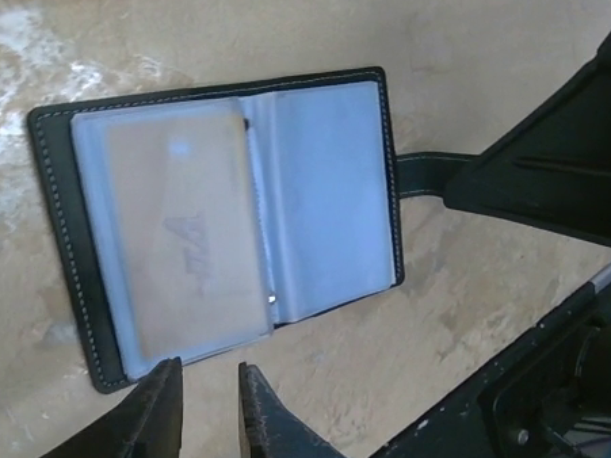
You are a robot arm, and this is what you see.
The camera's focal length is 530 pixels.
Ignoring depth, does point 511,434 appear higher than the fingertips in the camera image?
No.

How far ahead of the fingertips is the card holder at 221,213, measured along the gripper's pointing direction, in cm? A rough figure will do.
The approach-axis offset between the TCP and the card holder at 221,213 is 8cm.

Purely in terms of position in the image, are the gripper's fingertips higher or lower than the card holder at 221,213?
In the image, the gripper's fingertips appear lower than the card holder at 221,213.

